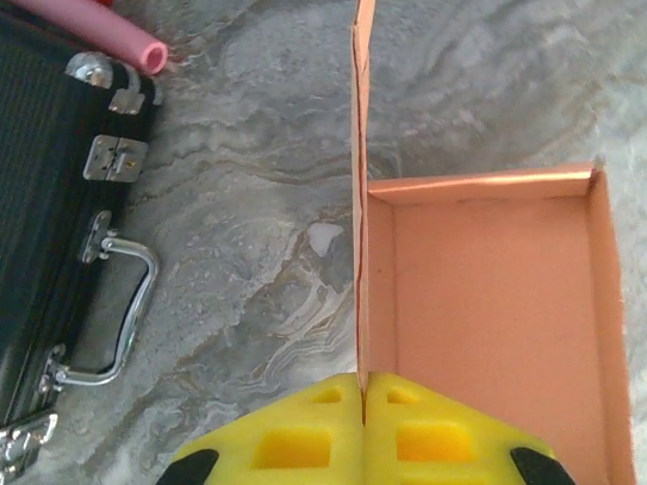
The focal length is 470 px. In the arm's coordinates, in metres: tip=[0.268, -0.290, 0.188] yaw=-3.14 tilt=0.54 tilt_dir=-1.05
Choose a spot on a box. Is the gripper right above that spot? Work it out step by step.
Box: at (492, 310)
Where the gripper would land: (446, 297)
Gap right in the picture: about 0.023 m
Gap up in the picture: about -0.006 m
Picture right, in the arm's axes = (cos(yaw), sin(yaw)) = (cos(-3.14), sin(-3.14)) = (-1.000, -0.002)
Picture up, in the arm's axes = (-sin(yaw), cos(yaw)) = (0.002, -1.000)
Move = gap right * picture right + gap up * picture up = 0.023 * (-1.000, -0.002) + (-0.006) * (0.002, -1.000) = (-0.023, 0.006) m
New position = tip + move = (0.268, -0.290) + (-0.023, 0.006) = (0.245, -0.284) m
Distance to move = sqrt((-0.023)^2 + 0.006^2) = 0.024 m
Lined up (within 0.02 m)? 0.024 >= 0.02, so no
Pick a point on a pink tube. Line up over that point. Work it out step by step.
Pink tube: at (76, 23)
Where the gripper would land: (446, 297)
Gap right in the picture: about -0.222 m
Gap up in the picture: about 0.163 m
Picture right, in the arm's axes = (cos(yaw), sin(yaw)) = (cos(-3.14), sin(-3.14)) = (-1.000, -0.002)
Picture up, in the arm's axes = (-sin(yaw), cos(yaw)) = (0.002, -1.000)
Move = gap right * picture right + gap up * picture up = -0.222 * (-1.000, -0.002) + 0.163 * (0.002, -1.000) = (0.222, -0.163) m
New position = tip + move = (0.268, -0.290) + (0.222, -0.163) = (0.490, -0.453) m
Distance to move = sqrt(0.222^2 + (-0.163)^2) = 0.275 m
Already lined up (within 0.02 m)? 0.275 >= 0.02, so no
